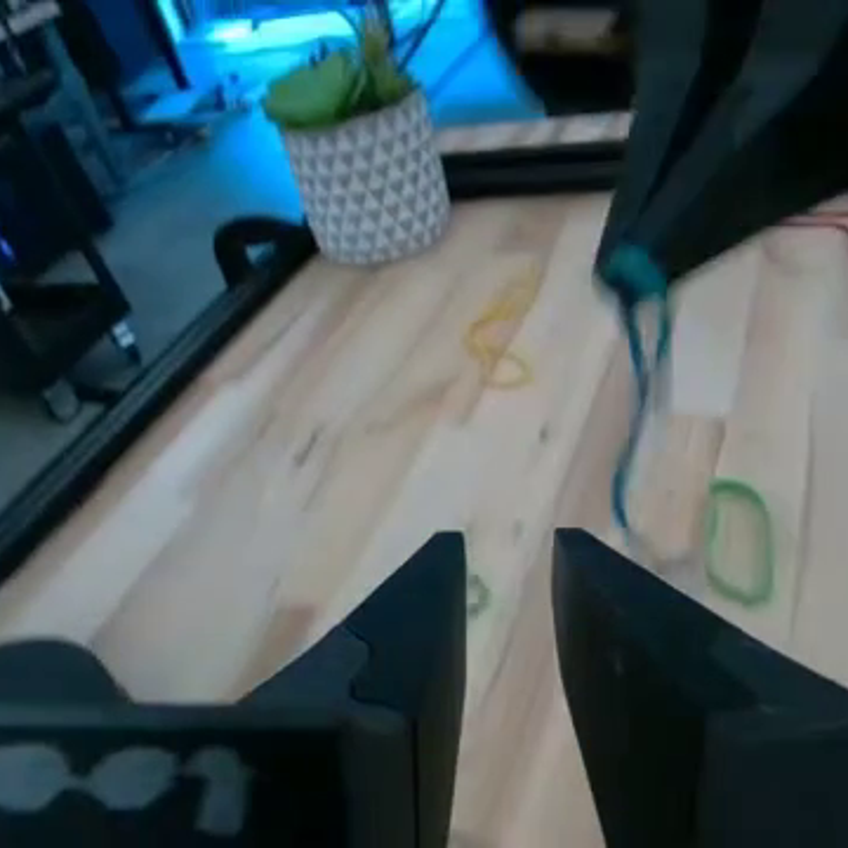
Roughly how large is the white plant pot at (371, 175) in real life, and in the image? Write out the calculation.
True size ≈ 12.7 cm
Edges: (304, 205), (442, 165)
Apparent size = sqrt((442 - 304)^2 + (205 - 165)^2) = 144 px
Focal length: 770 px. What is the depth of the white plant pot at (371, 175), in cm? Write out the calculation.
Distance = focal length * true size / apparent size = 770 * 12.7 / 144 = 67.9 cm
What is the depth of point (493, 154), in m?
0.782
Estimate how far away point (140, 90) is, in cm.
420.3
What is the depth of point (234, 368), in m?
0.611
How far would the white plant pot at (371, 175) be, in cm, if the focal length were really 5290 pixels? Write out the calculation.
Distance = focal length * true size / apparent size = 5290 * 12.7 / 144 = 466.5 cm
